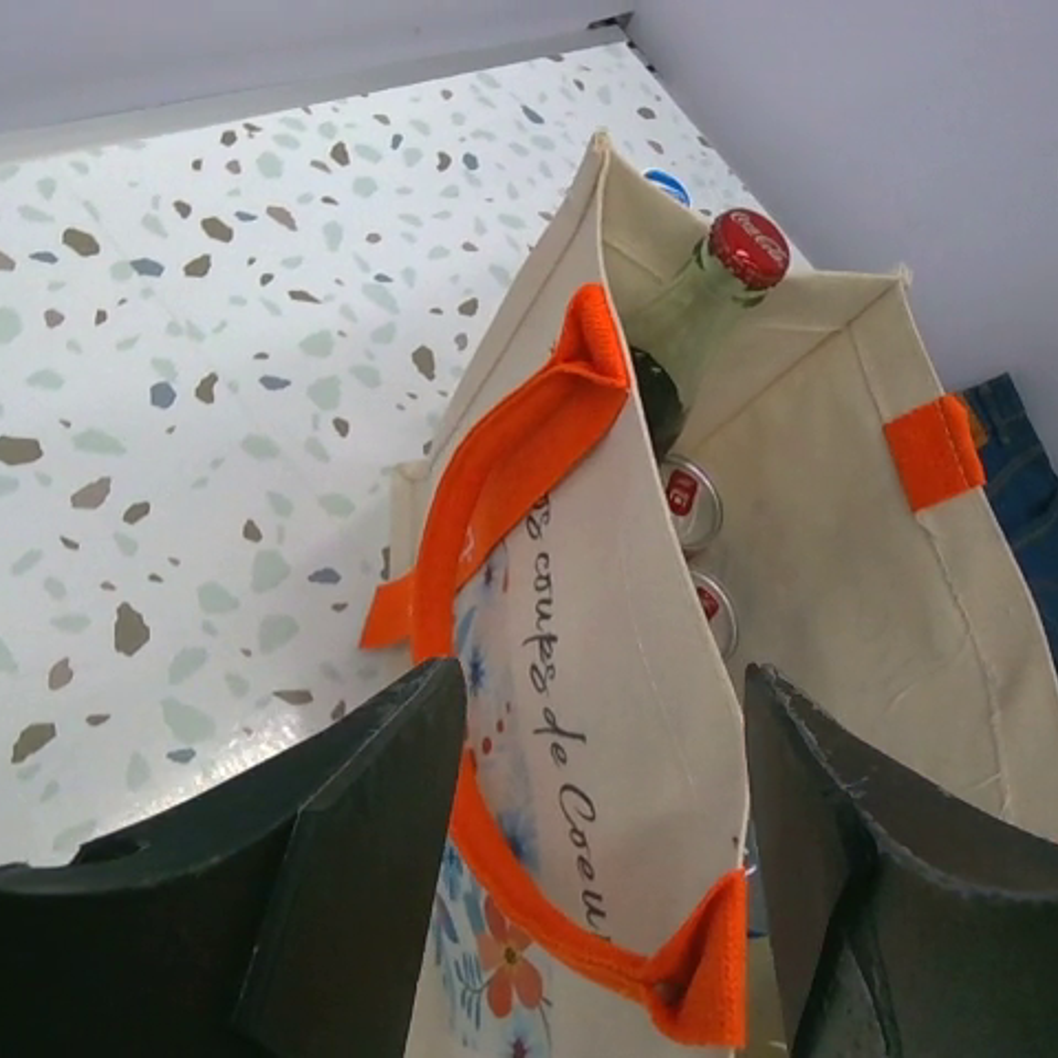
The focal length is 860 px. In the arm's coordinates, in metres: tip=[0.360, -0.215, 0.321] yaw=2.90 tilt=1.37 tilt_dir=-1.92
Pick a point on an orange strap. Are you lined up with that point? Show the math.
Orange strap: at (931, 439)
Spot straight below the gripper: (320, 883)
Offset right in the picture ~ 0.165 m
Offset up in the picture ~ 0.142 m
Picture right, in the arm's axes = (cos(yaw), sin(yaw)) = (cos(2.90), sin(2.90)) = (-0.971, 0.239)
Picture up, in the arm's axes = (-sin(yaw), cos(yaw)) = (-0.239, -0.971)
Move = offset right * picture right + offset up * picture up = 0.165 * (-0.971, 0.239) + 0.142 * (-0.239, -0.971) = (-0.194, -0.098) m
New position = tip + move = (0.360, -0.215) + (-0.194, -0.098) = (0.166, -0.313) m
Length of the move = sqrt((-0.194)**2 + (-0.098)**2) = 0.217 m
Lined up (within 0.02 m)? 0.217 >= 0.02, so no
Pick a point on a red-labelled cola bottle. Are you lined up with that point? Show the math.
Red-labelled cola bottle: at (675, 331)
Spot straight below the gripper: (320, 883)
Offset right in the picture ~ 0.063 m
Offset up in the picture ~ 0.170 m
Picture right, in the arm's axes = (cos(yaw), sin(yaw)) = (cos(2.90), sin(2.90)) = (-0.971, 0.239)
Picture up, in the arm's axes = (-sin(yaw), cos(yaw)) = (-0.239, -0.971)
Move = offset right * picture right + offset up * picture up = 0.063 * (-0.971, 0.239) + 0.170 * (-0.239, -0.971) = (-0.102, -0.150) m
New position = tip + move = (0.360, -0.215) + (-0.102, -0.150) = (0.258, -0.365) m
Length of the move = sqrt((-0.102)**2 + (-0.150)**2) = 0.181 m
Lined up (within 0.02 m)? 0.181 >= 0.02, so no
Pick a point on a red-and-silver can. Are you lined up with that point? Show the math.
Red-and-silver can: at (695, 505)
Spot straight below the gripper: (320, 883)
Offset right in the picture ~ 0.126 m
Offset up in the picture ~ 0.162 m
Picture right, in the arm's axes = (cos(yaw), sin(yaw)) = (cos(2.90), sin(2.90)) = (-0.971, 0.239)
Picture up, in the arm's axes = (-sin(yaw), cos(yaw)) = (-0.239, -0.971)
Move = offset right * picture right + offset up * picture up = 0.126 * (-0.971, 0.239) + 0.162 * (-0.239, -0.971) = (-0.161, -0.127) m
New position = tip + move = (0.360, -0.215) + (-0.161, -0.127) = (0.199, -0.342) m
Length of the move = sqrt((-0.161)**2 + (-0.127)**2) = 0.205 m
Lined up (within 0.02 m)? 0.205 >= 0.02, so no
